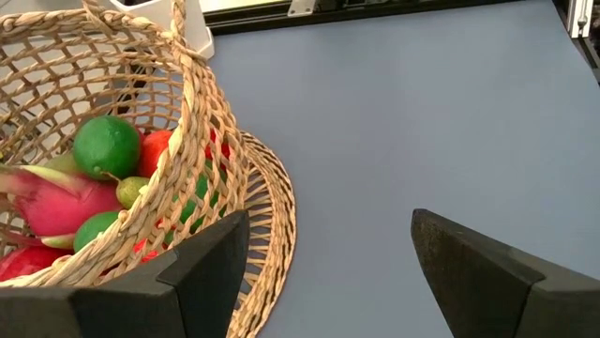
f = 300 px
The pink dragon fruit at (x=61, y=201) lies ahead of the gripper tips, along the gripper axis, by 175mm.
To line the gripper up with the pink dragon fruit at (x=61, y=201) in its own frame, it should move 252mm left and 75mm down.
